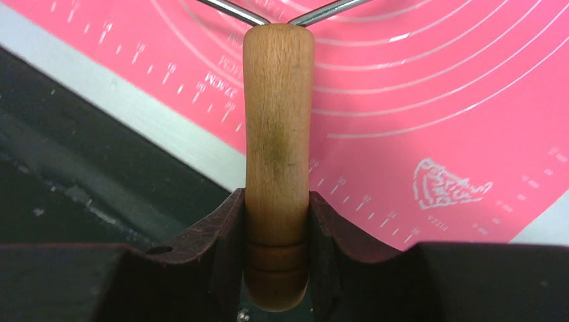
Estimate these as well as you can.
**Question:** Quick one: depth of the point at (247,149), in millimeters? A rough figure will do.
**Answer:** Roughly 124 mm.

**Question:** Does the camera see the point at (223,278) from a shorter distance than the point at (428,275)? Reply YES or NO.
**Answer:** NO.

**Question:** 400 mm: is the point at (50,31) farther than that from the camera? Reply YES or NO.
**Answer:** NO.

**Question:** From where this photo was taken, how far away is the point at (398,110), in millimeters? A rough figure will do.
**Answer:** Its depth is about 157 mm.

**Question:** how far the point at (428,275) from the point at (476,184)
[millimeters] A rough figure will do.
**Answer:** Roughly 164 mm.

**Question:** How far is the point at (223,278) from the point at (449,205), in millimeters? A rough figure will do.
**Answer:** Estimated: 146 mm.

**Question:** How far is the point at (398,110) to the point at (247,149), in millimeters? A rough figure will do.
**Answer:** I'd say 87 mm.

